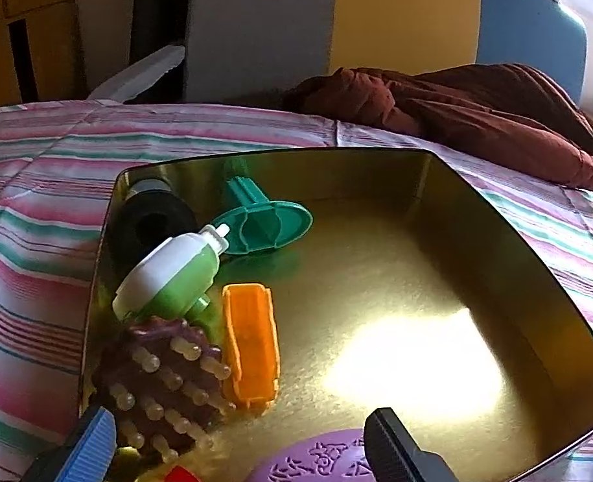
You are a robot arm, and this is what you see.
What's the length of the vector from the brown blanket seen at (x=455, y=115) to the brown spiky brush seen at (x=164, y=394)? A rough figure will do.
Just about 0.52 meters.
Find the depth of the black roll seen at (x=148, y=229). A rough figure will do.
Roughly 0.26 meters from the viewpoint.
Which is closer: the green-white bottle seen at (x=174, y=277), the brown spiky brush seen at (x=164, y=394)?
The brown spiky brush, it seems.
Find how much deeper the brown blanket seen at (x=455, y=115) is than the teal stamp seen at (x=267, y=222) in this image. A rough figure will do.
Just about 0.23 meters.
